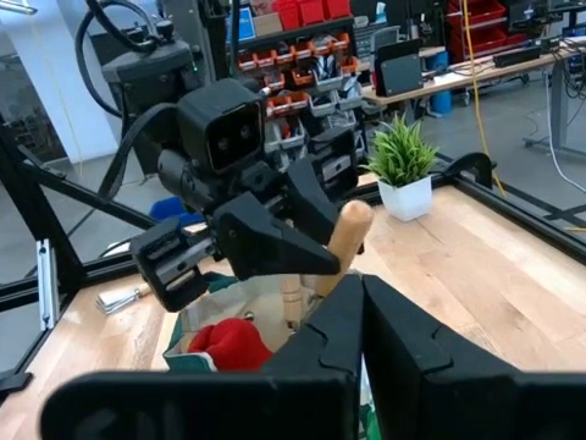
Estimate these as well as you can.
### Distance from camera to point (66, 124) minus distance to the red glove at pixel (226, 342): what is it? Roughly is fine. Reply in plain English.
In this image, point (66, 124) is behind the red glove at pixel (226, 342) by roughly 4.7 meters.

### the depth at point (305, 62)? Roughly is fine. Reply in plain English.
The estimated depth of point (305, 62) from the camera is 2.3 meters.

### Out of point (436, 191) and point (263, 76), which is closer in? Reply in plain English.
In the comparison between point (436, 191) and point (263, 76), the closer to the camera is point (436, 191).

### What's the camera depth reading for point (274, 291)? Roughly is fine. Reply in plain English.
Looking through the camera, point (274, 291) is about 0.3 meters away.

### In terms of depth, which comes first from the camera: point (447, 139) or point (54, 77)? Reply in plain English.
In this photo, of point (447, 139) and point (54, 77), the one closer to the camera is point (447, 139).

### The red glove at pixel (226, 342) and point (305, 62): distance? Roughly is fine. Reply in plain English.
The red glove at pixel (226, 342) and point (305, 62) sit about 2.2 meters from each other.

